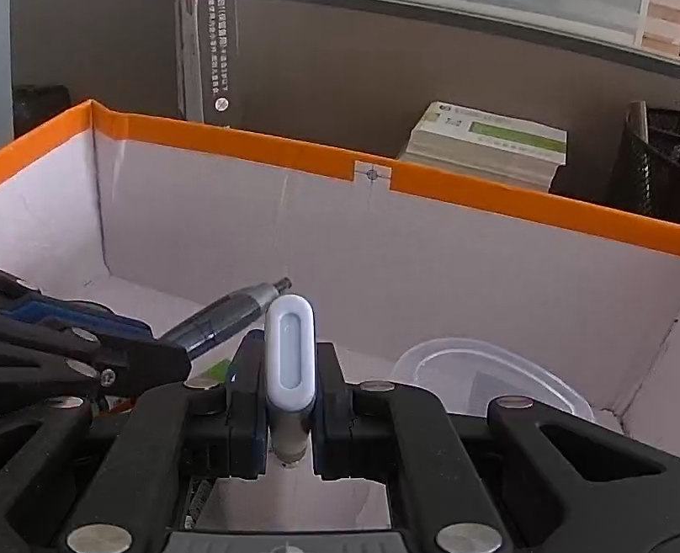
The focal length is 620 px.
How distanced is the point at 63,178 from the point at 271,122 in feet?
0.70

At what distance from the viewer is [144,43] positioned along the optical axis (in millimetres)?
459

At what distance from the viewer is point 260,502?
23.1 cm

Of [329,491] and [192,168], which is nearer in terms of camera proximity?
[329,491]

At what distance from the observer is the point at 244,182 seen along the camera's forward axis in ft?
0.88

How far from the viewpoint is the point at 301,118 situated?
44.8 centimetres

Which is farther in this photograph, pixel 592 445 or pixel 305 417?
pixel 305 417

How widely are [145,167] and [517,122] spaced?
0.24 meters

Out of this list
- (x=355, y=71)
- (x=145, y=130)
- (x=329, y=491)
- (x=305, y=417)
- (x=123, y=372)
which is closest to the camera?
(x=305, y=417)

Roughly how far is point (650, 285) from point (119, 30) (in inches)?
17.02

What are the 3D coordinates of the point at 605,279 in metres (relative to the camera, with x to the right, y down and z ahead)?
(0.108, 0.003, 0.240)

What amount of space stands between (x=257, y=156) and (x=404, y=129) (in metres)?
0.19

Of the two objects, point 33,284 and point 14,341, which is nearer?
point 14,341

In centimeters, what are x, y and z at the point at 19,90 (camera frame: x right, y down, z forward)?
(-28.9, -16.5, 49.9)

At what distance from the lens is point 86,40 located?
477 mm

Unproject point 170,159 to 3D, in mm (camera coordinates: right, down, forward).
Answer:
(-76, -52, 273)

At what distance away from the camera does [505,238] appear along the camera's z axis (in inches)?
9.63

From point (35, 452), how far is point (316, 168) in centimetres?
19.7

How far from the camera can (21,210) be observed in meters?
0.25

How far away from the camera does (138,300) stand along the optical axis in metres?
0.32

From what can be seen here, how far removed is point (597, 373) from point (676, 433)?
60 mm

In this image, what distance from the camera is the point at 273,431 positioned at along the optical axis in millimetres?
105

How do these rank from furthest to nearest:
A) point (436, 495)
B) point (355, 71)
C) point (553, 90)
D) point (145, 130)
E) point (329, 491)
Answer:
1. point (355, 71)
2. point (553, 90)
3. point (145, 130)
4. point (329, 491)
5. point (436, 495)
